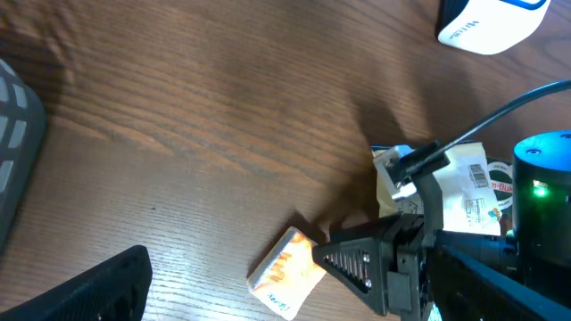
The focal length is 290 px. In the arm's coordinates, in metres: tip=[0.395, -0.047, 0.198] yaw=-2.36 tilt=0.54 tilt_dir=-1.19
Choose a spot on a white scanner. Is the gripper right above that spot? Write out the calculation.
White scanner: pixel (484, 25)
Where the gripper would land: (241, 201)
Offset right in the image ≈ 0.245 m
Offset up in the image ≈ 0.185 m
Image right, in the arm's axes = (cos(yaw), sin(yaw)) = (cos(-2.36), sin(-2.36)) = (-0.710, -0.704)
Image up, in the arm's axes = (-sin(yaw), cos(yaw)) = (0.704, -0.710)
Move = offset right × image right + offset up × image up = 0.245 × (-0.710, -0.704) + 0.185 × (0.704, -0.710) = (-0.044, -0.304) m
Target = tip + move = (0.395, -0.047) + (-0.044, -0.304) = (0.351, -0.351) m
Length of the move = √((-0.044)² + (-0.304)²) = 0.307 m
Lined up (within 0.02 m)? 0.307 ≥ 0.02, so no
